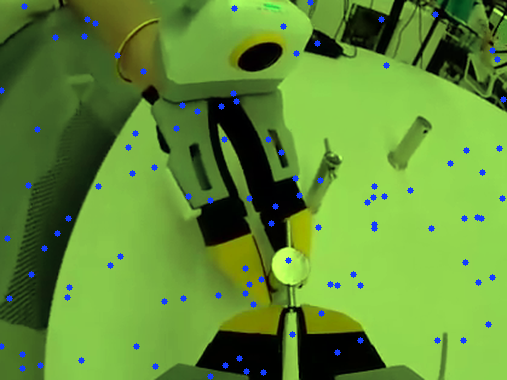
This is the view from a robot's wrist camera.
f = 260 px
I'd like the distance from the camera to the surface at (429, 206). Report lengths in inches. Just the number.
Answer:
9.1
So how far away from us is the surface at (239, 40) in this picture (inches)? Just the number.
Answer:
3.7
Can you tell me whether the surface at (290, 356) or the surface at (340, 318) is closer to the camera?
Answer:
surface at (340, 318)
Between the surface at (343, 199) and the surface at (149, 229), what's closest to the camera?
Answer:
surface at (149, 229)
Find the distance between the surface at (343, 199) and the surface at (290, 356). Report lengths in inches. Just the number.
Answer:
5.6
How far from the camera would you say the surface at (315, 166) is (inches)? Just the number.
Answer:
9.7
